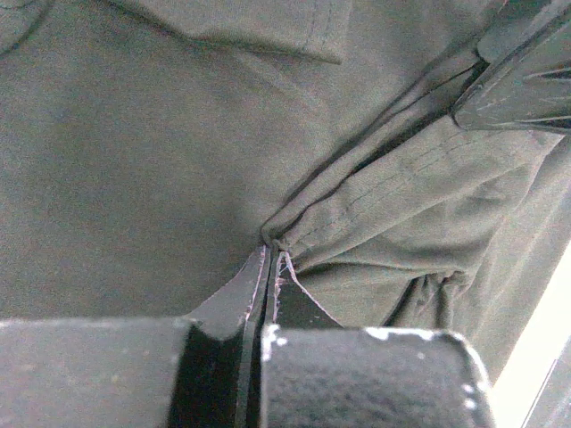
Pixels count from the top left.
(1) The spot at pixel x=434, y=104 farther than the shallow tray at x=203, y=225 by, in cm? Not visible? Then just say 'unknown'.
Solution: unknown
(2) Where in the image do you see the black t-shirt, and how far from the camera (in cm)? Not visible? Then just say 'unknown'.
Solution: x=178, y=160, 12.6 cm
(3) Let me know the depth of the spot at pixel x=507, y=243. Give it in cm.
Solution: About 21.4 cm.
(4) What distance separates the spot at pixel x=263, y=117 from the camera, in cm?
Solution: About 13.7 cm.
